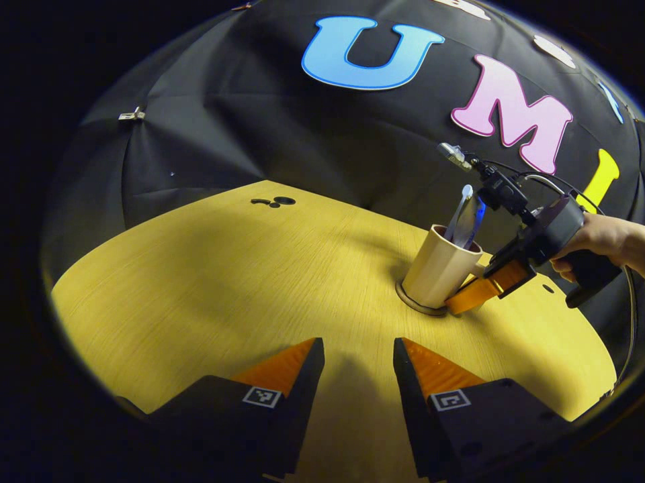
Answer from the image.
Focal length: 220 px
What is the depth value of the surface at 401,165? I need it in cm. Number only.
49.1
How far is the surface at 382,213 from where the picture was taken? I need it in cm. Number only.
61.5
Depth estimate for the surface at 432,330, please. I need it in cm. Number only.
22.4
